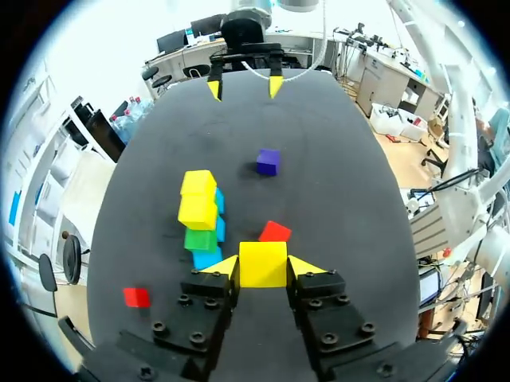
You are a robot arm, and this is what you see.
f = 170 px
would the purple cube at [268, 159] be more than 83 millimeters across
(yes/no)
No

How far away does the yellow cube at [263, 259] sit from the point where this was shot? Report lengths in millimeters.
103 millimeters

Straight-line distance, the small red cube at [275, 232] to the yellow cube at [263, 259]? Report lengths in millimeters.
102 millimeters

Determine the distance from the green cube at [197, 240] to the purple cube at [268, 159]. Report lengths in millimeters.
160 millimeters

